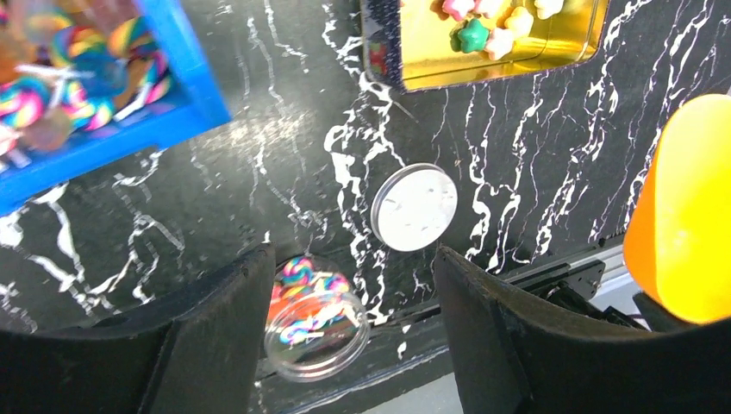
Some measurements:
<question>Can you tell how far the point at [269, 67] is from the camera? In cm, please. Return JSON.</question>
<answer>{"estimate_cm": 24.3}</answer>
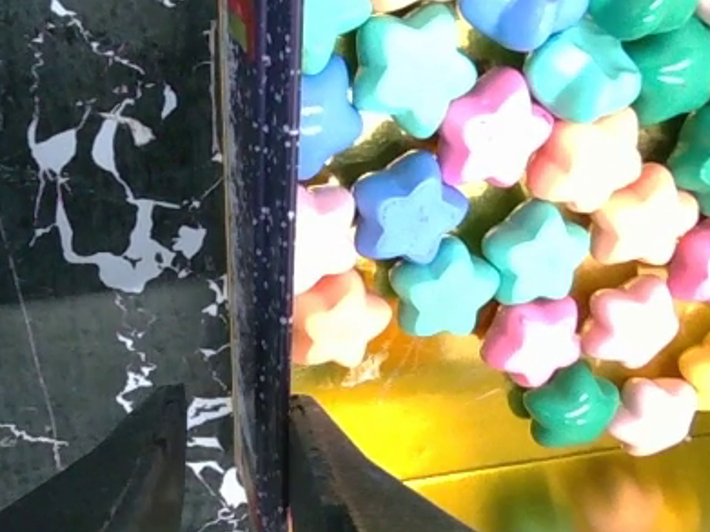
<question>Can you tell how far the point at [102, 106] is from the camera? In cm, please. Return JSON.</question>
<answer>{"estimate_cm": 14.9}</answer>
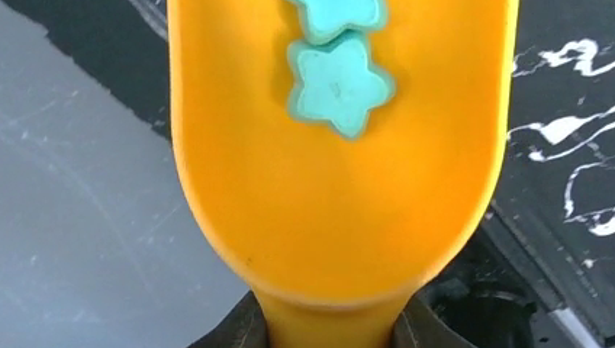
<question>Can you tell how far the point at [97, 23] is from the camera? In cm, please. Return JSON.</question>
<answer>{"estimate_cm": 29.8}</answer>
